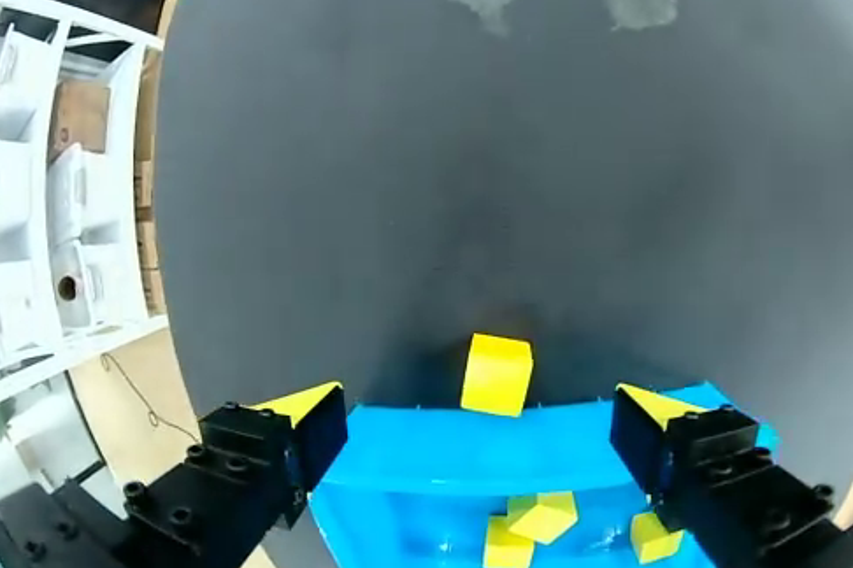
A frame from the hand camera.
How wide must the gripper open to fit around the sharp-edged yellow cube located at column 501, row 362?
3.0 cm

